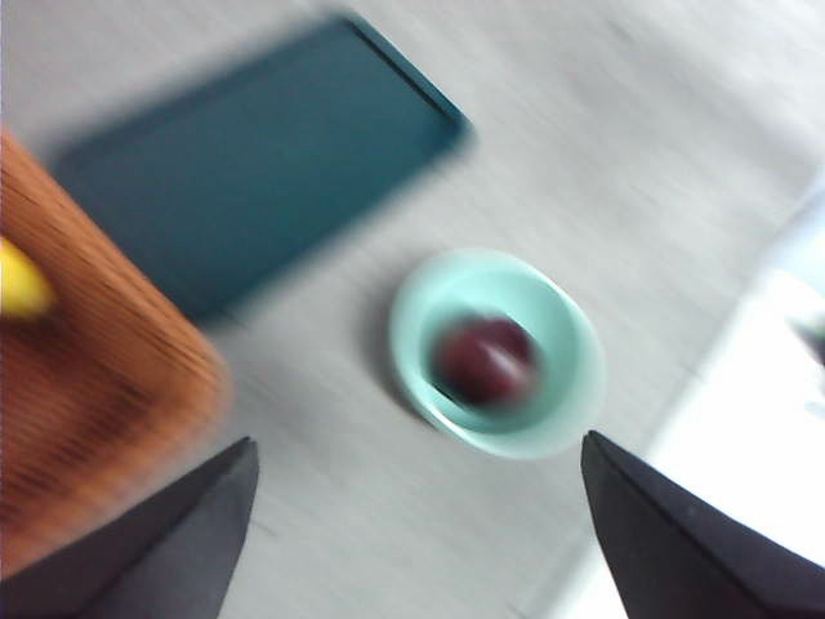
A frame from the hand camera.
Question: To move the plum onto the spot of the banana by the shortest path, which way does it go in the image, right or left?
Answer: Left

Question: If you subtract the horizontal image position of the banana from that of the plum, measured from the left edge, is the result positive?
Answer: Yes

